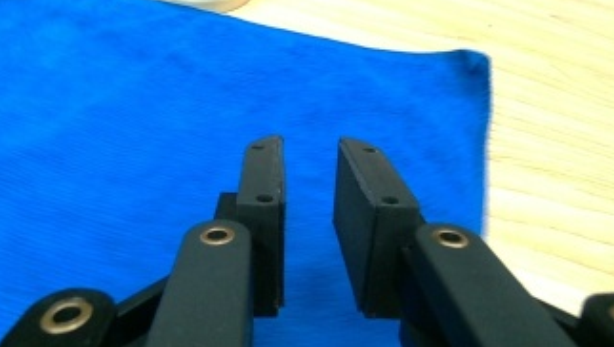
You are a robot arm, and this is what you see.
Q: How far away does the towel at (109, 121) sit from the point where this was shot (cm)? Format: JSON
A: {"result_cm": 18.8}
Q: Range to the surface at (157, 58) (cm)? Format: JSON
A: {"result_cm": 21.7}
Q: Of the surface at (138, 168) and the surface at (250, 46), which lies nearer to the camera? Format: JSON
A: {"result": "surface at (138, 168)"}
Q: The towel at (109, 121) is how far from the surface at (157, 58) (cm)? Format: JSON
A: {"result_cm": 4.9}
Q: what is the distance from camera to the surface at (489, 0) minus the distance to the surface at (239, 273)
I need it in cm. Format: JSON
A: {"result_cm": 23.3}
Q: For this image, determine the depth of the surface at (178, 39). I need it in cm. Format: JSON
A: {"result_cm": 22.9}
Q: Depth of the surface at (527, 27) from the viewer (cm)? Format: JSON
A: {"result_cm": 27.8}
Q: What is the Euclidean distance between the surface at (138, 168) and the surface at (250, 46) (cm)? Format: JSON
A: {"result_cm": 9.9}
